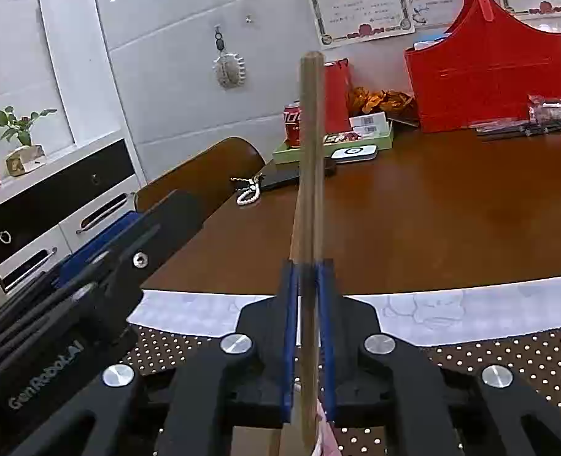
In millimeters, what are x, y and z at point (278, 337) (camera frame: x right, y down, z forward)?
(-1, 26, 87)

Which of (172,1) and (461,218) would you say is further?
(172,1)

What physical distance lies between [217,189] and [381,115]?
45.6 cm

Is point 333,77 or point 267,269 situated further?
point 333,77

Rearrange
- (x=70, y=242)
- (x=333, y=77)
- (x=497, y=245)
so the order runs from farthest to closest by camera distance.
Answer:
(x=70, y=242) > (x=333, y=77) > (x=497, y=245)

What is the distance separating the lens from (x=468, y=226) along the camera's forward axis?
44.8 centimetres

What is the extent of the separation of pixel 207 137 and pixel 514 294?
46.51 inches

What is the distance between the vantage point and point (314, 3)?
99.1cm

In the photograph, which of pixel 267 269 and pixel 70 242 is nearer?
pixel 267 269

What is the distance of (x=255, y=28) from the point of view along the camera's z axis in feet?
3.556

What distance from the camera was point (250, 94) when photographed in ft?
3.911

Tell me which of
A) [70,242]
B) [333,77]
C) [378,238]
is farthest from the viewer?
[70,242]

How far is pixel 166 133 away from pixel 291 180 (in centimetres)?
79.2

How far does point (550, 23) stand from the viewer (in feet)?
2.560

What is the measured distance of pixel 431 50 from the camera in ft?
2.550

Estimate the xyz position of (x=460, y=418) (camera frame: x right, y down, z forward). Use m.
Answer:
(0.036, 0.041, 0.066)

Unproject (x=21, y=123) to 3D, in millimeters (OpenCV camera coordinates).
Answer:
(-1003, -356, 1166)

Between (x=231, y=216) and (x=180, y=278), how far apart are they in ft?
0.657

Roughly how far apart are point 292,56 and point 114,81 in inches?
29.91

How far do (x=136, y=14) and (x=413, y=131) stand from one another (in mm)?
1085

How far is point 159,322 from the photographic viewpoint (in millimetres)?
444

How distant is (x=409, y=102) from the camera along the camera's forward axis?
0.918 meters

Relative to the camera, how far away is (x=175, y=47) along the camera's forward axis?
1.201 m
